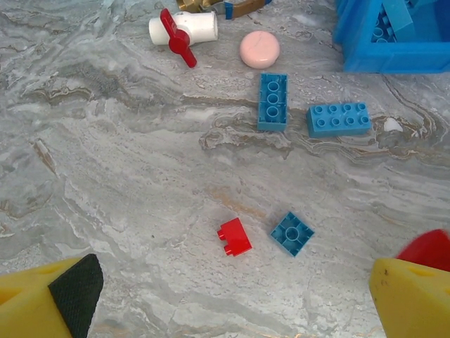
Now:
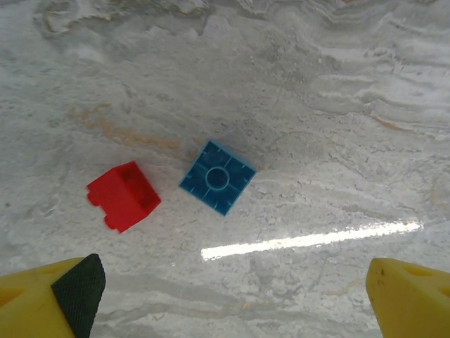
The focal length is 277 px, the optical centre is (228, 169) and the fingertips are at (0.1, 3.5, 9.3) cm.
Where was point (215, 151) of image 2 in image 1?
[292, 218]
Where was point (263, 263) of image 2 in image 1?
[311, 302]
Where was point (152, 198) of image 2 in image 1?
[247, 244]
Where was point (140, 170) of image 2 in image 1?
[242, 226]
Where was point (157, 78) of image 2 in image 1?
[258, 177]
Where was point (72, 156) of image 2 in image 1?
[200, 212]
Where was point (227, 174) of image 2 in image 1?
[298, 232]
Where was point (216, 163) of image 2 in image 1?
[292, 225]
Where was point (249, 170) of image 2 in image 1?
[310, 231]
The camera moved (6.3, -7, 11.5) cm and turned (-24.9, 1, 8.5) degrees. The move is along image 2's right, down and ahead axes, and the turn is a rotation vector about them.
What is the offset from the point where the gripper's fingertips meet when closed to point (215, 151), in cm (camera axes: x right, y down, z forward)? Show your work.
Match in image 1: (292, 218)
Lens distortion: small
Corrected for the turn = (292, 218) rotated by (24.9, -1, -8.5) degrees = (286, 86)
Disparity in x = 286 - 215 = 71 px
Pixels from centre = 286 - 228 = 58 px
Depth = (focal length * move right - pixels from centre * move ahead) / disparity = (277 * 6.3 - 58 * 11.5) / 71 = (1745.1 - 667) / 71 = 1078.1 / 71 = 15.2 cm
Right of the camera = (x - centre x) * depth / focal length = (215 - 228) * 15.2 / 277 = -0.7 cm
Down from the camera = (y - centre y) * depth / focal length = (151 - 169) * 15.2 / 277 = -1.0 cm
From the fingertips = (right, down, depth) - fingertips = (-0.7, -1.0, 15.2) - (0.1, 3.5, 9.3) = (-0.8, -4.5, 5.9) cm
Would the fingertips close on that exact spot? no
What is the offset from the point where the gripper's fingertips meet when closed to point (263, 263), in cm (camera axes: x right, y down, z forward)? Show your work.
Match in image 1: (311, 302)
Lens distortion: small
Corrected for the turn = (311, 302) rotated by (24.9, -1, -8.5) degrees = (307, 161)
Disparity in y = 161 - 263 = -102 px
Pixels from centre = 161 - 169 = -8 px
Depth = (focal length * move down - pixels from centre * move ahead) / disparity = (277 * (-7) - (-8) * 11.5) / (-102) = (-1939 - (-92)) / (-102) = -1847 / (-102) = 18.1 cm
Right of the camera = (x - centre x) * depth / focal length = (263 - 228) * 18.1 / 277 = 2.3 cm
Down from the camera = (y - centre y) * depth / focal length = (263 - 169) * 18.1 / 277 = 6.1 cm
From the fingertips = (right, down, depth) - fingertips = (2.3, 6.1, 18.1) - (0.1, 3.5, 9.3) = (2.2, 2.6, 8.8) cm
Would the fingertips close on that exact spot? no
